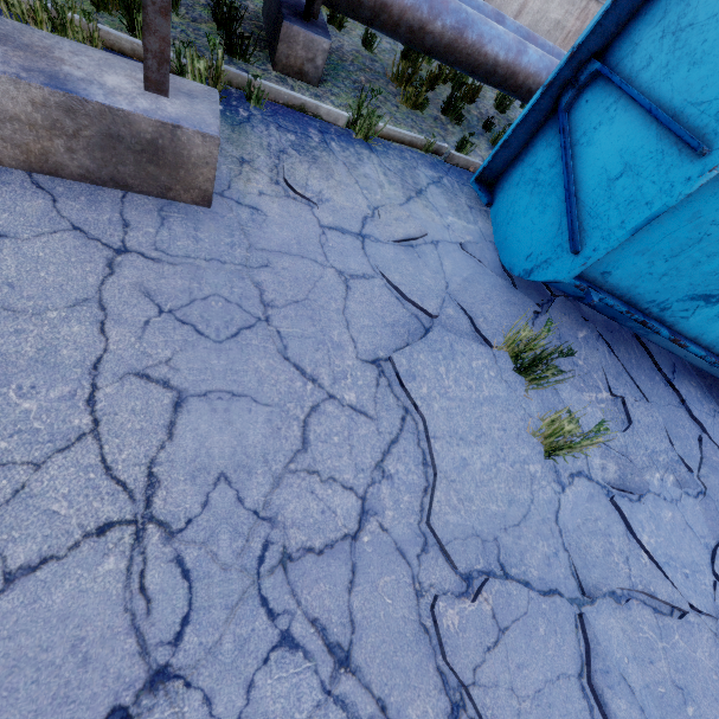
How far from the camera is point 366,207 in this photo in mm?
3801

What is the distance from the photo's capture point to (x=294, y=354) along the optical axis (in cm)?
256

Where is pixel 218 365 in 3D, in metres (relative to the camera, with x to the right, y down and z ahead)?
(-0.86, 0.04, 2.29)

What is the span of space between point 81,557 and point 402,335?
237 cm

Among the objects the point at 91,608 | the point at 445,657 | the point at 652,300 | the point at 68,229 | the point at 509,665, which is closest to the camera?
the point at 91,608

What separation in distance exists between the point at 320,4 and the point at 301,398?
4272 mm

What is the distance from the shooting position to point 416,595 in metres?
2.08

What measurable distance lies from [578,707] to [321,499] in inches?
72.6

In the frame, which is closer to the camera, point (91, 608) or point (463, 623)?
point (91, 608)

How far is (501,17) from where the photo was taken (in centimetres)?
545

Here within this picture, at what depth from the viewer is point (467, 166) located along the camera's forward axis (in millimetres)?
5303

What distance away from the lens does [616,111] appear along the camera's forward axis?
3.32m

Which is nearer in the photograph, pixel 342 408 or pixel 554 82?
pixel 342 408

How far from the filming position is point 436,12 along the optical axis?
4.37 m

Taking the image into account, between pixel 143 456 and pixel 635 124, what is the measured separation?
14.0ft

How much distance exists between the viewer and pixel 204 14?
4.51 metres

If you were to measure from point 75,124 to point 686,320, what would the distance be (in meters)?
5.02

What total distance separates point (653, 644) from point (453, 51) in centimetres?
616

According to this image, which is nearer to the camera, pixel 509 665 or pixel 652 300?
pixel 509 665

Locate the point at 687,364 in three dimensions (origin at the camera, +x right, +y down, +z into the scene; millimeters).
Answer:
(4356, 63, 5078)

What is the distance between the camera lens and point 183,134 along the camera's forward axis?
7.94ft

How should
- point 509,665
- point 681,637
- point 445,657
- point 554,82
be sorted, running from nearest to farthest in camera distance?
point 445,657
point 509,665
point 681,637
point 554,82

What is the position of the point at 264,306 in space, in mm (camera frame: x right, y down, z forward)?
(-671, -376, 2668)
